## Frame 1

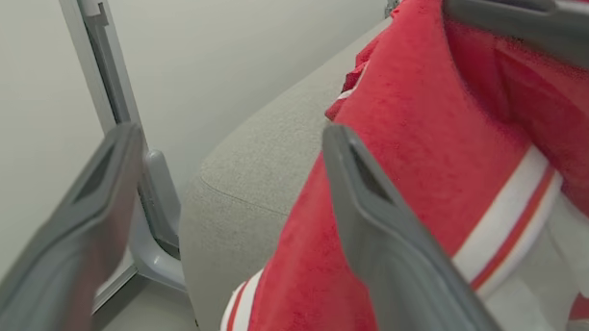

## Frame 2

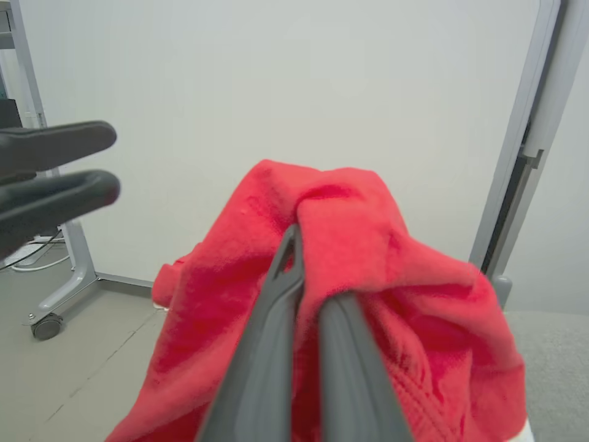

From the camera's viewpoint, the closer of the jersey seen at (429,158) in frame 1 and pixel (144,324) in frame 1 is the jersey seen at (429,158) in frame 1.
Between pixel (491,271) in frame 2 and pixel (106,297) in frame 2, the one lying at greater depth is pixel (106,297) in frame 2.
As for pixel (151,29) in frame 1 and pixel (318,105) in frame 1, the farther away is pixel (151,29) in frame 1.
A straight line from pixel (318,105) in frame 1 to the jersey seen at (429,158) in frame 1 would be 42 centimeters long.
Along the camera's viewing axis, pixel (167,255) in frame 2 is 78 centimeters out.
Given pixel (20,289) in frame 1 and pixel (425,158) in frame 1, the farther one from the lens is pixel (425,158) in frame 1.
